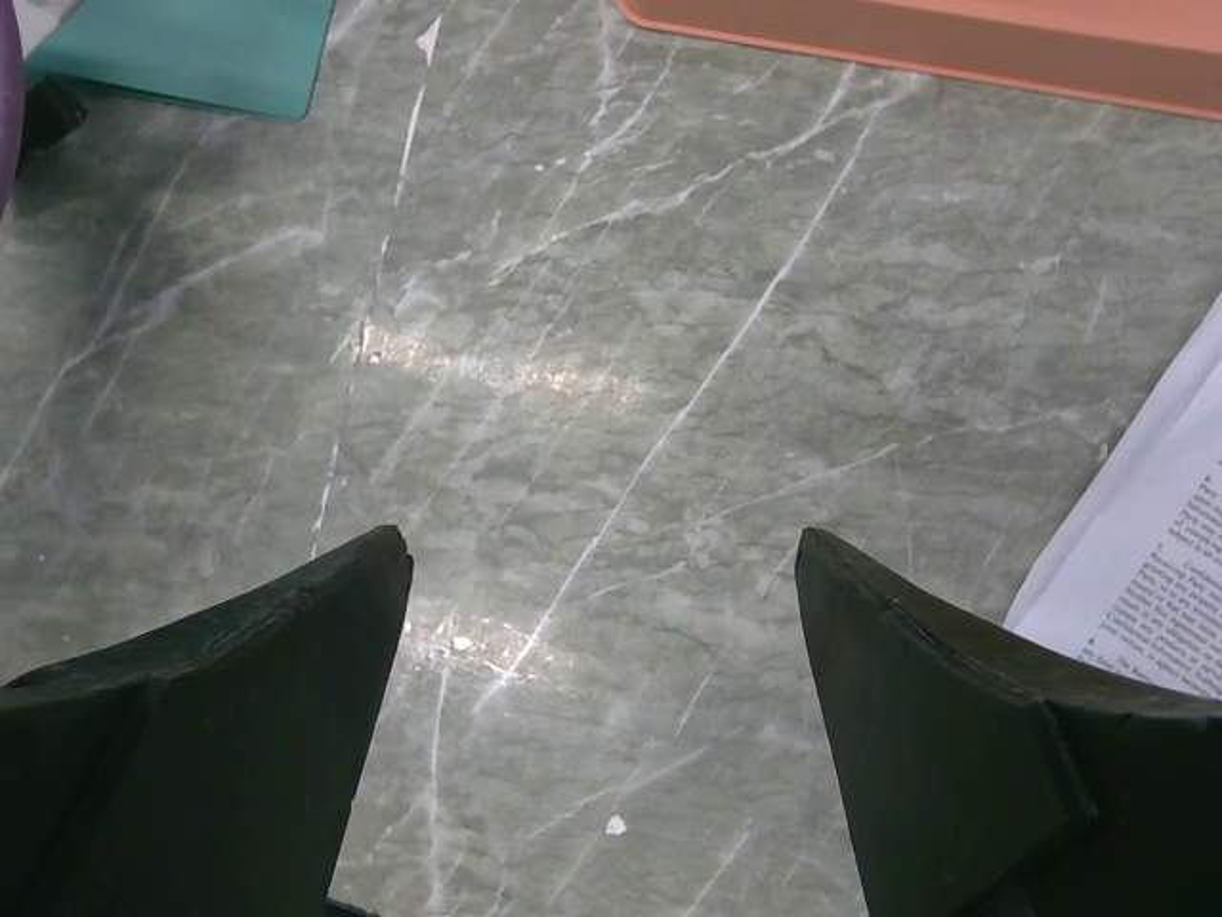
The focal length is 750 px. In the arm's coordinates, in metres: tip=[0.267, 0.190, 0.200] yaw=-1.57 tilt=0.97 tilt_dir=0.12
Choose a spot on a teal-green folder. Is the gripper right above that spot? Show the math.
Teal-green folder: pixel (235, 56)
Going straight down, the gripper lands at: (693, 530)
Error right in the picture ≈ -0.234 m
Error up in the picture ≈ 0.244 m
Picture right, in the arm's axes = (cos(yaw), sin(yaw)) = (cos(-1.57), sin(-1.57)) = (0.001, -1.000)
Picture up, in the arm's axes = (-sin(yaw), cos(yaw)) = (1.000, 0.001)
Move = error right × picture right + error up × picture up = -0.234 × (0.001, -1.000) + 0.244 × (1.000, 0.001) = (0.244, 0.234) m
Goal = tip + move = (0.267, 0.190) + (0.244, 0.234) = (0.511, 0.424) m
Length of the move = √(0.244² + 0.234²) = 0.338 m
Lined up (within 0.02 m)? 0.338 ≥ 0.02, so no
